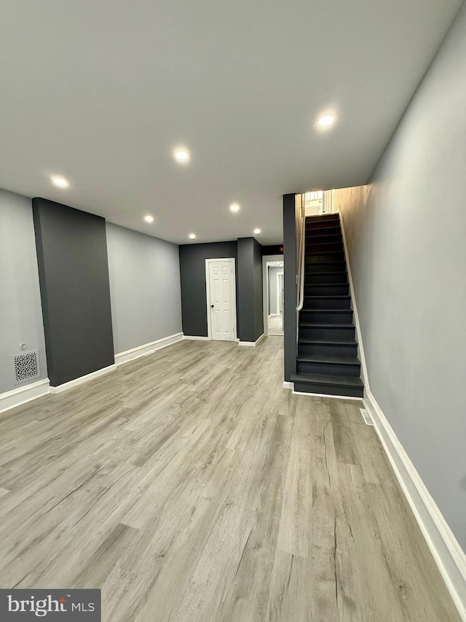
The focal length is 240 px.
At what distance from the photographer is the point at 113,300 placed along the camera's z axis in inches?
175

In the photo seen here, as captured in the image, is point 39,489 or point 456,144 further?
point 39,489

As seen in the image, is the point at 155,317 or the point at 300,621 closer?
the point at 300,621

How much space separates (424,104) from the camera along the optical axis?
1407 mm

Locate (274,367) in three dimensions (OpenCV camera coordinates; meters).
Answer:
(0.72, 1.00, 4.19)

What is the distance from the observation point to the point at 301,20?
1.10 meters

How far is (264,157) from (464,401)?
2347mm

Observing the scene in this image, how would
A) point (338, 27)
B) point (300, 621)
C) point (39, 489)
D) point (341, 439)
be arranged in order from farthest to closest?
1. point (341, 439)
2. point (39, 489)
3. point (338, 27)
4. point (300, 621)

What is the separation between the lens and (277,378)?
3.69m

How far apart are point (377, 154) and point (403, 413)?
2.30 metres

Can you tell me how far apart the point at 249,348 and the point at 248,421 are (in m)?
3.17

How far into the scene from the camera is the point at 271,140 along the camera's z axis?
2.01m

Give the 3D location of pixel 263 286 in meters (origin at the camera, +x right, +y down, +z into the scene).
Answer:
(0.86, -0.66, 6.58)

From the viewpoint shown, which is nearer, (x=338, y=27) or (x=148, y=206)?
(x=338, y=27)

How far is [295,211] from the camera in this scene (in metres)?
3.16

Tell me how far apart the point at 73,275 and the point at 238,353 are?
3337 mm

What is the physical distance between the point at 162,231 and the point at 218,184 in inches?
100

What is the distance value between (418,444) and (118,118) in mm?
2971

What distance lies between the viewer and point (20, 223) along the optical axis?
3.04m

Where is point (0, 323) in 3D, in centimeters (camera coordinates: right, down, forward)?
(-278, 15, 284)

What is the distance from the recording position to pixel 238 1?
1021mm

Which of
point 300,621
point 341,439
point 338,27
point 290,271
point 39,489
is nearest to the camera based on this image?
point 300,621

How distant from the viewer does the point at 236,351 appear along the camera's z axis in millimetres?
5324
